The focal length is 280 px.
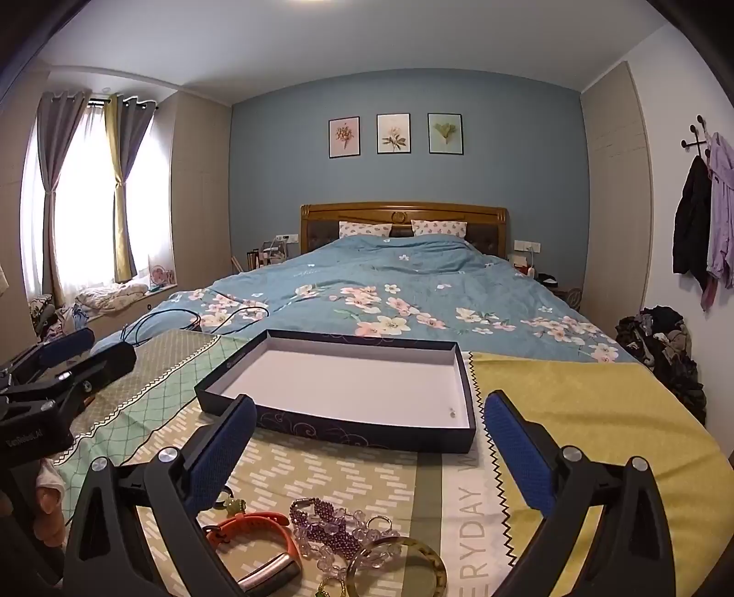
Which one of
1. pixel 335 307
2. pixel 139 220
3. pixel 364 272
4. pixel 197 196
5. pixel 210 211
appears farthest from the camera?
pixel 210 211

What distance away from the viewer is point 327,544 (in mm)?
147

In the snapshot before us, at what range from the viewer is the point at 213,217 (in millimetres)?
2459

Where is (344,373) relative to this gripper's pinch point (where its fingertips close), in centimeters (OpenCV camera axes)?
(-3.3, 3.8, 24.4)

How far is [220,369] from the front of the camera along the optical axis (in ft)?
1.05

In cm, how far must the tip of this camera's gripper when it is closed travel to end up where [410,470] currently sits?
13.4

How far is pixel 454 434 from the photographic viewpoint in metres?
0.22

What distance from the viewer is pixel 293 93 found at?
2110 millimetres

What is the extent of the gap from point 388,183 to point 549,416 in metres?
2.36

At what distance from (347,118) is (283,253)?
145.9 centimetres

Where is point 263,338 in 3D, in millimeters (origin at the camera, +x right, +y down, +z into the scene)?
(-168, 32, 430)

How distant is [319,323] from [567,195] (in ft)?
8.16

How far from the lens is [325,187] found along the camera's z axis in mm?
2381

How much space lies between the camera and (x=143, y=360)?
1.224ft

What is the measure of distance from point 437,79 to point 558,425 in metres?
2.78

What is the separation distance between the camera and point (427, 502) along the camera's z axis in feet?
0.60

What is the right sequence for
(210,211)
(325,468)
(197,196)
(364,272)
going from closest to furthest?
1. (325,468)
2. (364,272)
3. (197,196)
4. (210,211)

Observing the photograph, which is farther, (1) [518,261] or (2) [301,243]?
(2) [301,243]

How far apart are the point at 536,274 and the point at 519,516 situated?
2.47m

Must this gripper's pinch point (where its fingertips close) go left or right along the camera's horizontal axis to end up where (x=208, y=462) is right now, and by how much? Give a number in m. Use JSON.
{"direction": "left", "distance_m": 0.047}

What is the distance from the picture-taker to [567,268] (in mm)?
2080

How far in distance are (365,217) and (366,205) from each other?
0.389 ft

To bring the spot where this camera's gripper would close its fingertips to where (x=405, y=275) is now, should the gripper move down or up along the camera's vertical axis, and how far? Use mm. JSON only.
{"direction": "up", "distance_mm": 239}

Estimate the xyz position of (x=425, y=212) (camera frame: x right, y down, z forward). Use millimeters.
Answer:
(472, -864, 2176)

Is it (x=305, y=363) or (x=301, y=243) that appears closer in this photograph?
(x=305, y=363)

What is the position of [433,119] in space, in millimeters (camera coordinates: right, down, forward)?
(565, -1719, 1958)
